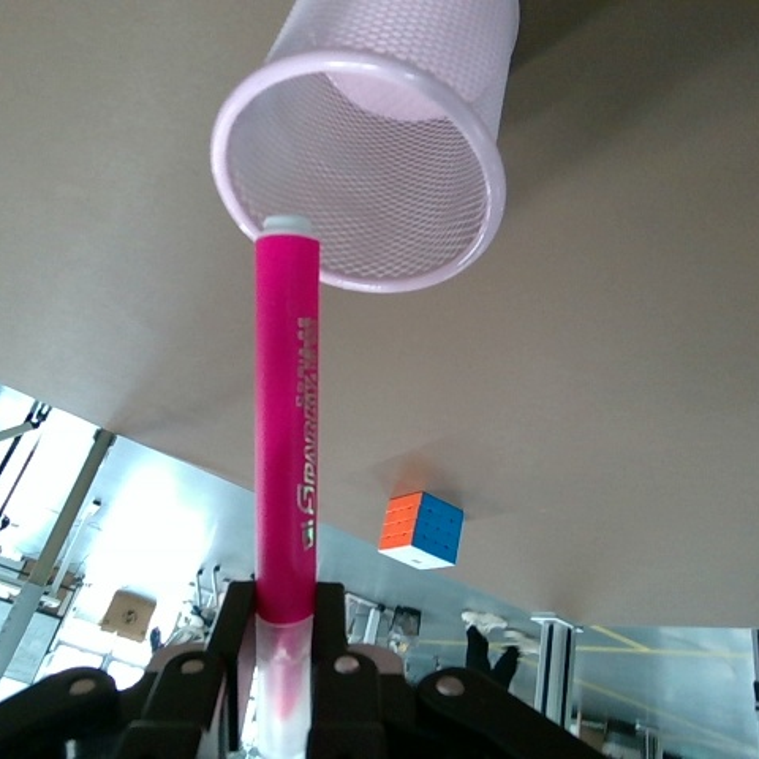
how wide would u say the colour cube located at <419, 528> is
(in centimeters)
8.6

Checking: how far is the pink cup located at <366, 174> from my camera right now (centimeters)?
23.0

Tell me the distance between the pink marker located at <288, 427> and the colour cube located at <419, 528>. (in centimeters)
51.5

